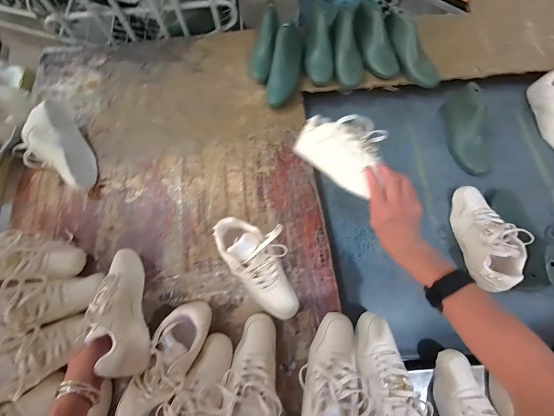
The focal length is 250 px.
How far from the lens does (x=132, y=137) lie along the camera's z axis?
746 mm

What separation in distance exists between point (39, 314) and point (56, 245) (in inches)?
6.38

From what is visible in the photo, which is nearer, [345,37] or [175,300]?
[175,300]

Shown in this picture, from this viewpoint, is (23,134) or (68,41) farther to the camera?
(68,41)

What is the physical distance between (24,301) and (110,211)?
24.8 centimetres

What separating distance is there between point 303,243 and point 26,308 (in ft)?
1.943

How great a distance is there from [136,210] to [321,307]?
0.526 meters

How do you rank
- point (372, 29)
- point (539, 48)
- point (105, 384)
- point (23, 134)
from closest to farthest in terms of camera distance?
point (105, 384) < point (23, 134) < point (372, 29) < point (539, 48)

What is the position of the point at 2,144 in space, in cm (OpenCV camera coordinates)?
(-73.1, -16.8, 67.5)

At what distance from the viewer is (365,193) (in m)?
0.445

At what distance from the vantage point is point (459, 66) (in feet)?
3.423

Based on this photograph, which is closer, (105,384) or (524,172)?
(105,384)

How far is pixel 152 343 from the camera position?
1.590ft

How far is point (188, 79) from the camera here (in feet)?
2.609

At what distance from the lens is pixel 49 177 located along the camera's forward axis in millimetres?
698

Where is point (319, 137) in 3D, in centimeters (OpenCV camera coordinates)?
(8.5, -14.1, 50.5)

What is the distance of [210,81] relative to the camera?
2.606 ft

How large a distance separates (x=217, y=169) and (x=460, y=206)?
0.660 metres

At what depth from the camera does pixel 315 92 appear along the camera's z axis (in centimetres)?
78.5

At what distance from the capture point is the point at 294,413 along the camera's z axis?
0.511 metres

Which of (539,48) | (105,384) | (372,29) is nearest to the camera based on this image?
(105,384)

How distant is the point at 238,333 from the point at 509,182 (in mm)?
894

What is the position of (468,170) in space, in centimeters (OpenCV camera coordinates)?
(55.5, -10.8, 73.8)
